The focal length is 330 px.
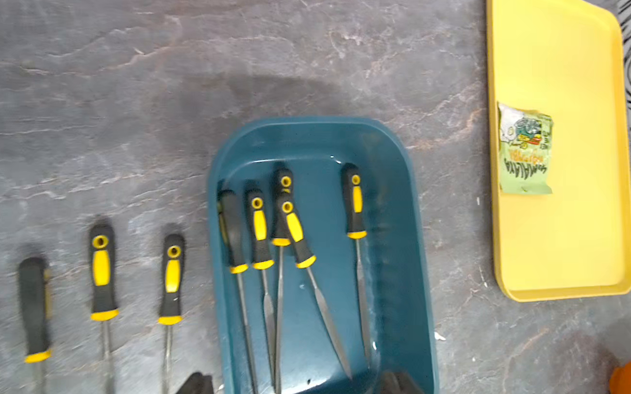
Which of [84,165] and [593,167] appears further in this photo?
[593,167]

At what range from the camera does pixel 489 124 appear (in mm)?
409

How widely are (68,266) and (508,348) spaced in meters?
0.45

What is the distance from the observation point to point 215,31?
0.904 ft

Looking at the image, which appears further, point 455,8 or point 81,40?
point 455,8

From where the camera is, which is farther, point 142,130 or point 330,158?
point 330,158

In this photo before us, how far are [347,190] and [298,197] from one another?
1.84 inches

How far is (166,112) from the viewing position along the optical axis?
0.25 metres

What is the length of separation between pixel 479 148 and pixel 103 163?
38.9 cm

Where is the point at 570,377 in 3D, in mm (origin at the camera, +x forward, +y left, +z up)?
(435, -324, -217)

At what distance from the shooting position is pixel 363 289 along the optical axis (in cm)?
30.9

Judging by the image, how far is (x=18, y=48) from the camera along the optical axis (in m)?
0.22

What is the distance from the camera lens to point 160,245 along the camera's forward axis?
0.24 metres

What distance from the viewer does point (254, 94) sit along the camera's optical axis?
11.24 inches

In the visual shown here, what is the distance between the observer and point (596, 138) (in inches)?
19.15

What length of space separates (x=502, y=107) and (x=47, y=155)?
1.514 ft

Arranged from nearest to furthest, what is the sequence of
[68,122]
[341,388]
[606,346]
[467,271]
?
[68,122]
[341,388]
[467,271]
[606,346]

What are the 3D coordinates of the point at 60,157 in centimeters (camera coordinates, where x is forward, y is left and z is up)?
(22.1, 18.2, 2.6)

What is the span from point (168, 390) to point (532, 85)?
0.52 m

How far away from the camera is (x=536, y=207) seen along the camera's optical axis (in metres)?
0.42

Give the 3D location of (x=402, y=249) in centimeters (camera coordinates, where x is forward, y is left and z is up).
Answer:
(28.2, -7.3, -4.2)

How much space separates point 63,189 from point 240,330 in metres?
0.16

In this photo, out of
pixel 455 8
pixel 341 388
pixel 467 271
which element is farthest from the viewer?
pixel 455 8
